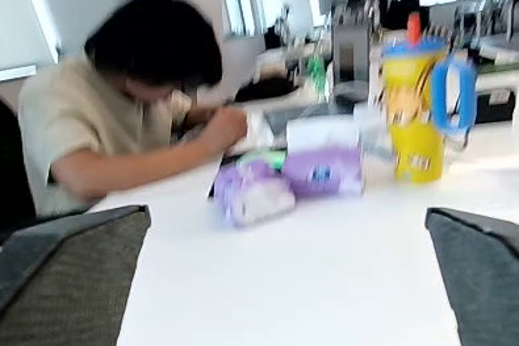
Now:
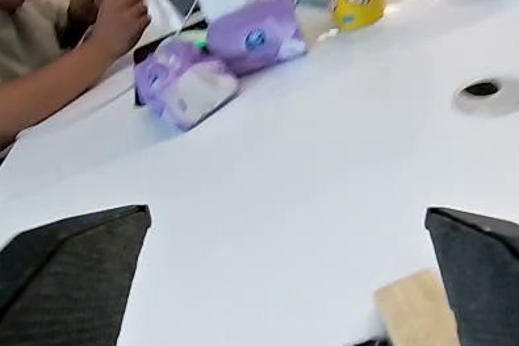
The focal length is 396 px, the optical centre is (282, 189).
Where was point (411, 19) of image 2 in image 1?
[464, 190]
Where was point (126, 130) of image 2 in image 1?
[193, 215]
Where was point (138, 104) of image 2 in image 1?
[210, 197]
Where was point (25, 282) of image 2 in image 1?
on the gripper
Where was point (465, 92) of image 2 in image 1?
hidden
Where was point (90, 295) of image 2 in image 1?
on the gripper
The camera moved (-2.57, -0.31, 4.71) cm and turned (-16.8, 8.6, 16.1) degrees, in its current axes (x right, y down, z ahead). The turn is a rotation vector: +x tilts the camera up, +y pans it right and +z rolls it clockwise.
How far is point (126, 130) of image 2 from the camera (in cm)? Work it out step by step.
Match in image 1: (193, 215)
Lens distortion: small
Corrected for the turn = (193, 215) rotated by (16.8, -8.6, -16.1) degrees = (121, 131)
Parallax in x = 121 - 126 = -5 px, too small to triangulate
Estimated depth ~ 52.2 cm
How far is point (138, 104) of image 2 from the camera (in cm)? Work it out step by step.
Match in image 1: (210, 197)
Lens distortion: small
Corrected for the turn = (210, 197) rotated by (16.8, -8.6, -16.1) degrees = (132, 108)
Parallax in x = 132 - 138 = -6 px, too small to triangulate
Estimated depth ~ 57.2 cm
